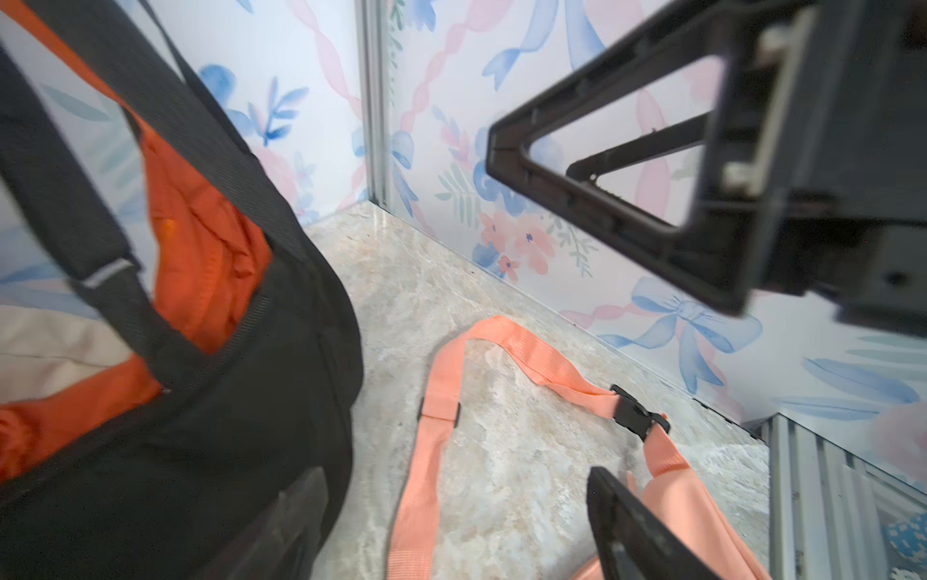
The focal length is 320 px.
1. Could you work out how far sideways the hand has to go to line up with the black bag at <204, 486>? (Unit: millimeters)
Maybe 157 millimeters left.
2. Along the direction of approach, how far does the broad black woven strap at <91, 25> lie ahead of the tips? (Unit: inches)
I'd say 3.4 inches.
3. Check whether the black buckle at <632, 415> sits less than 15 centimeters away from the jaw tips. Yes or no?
no
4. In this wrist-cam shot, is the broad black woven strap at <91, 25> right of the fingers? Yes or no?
no
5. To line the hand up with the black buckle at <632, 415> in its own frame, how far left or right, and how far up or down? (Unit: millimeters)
To center the black buckle at <632, 415> on the tool axis, the gripper moves 191 millimeters right and 180 millimeters down.
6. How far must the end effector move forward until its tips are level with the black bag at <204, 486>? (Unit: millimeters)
Approximately 68 millimeters.
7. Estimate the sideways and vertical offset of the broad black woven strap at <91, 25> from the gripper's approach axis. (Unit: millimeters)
It's 133 millimeters left and 117 millimeters up in the gripper's frame.
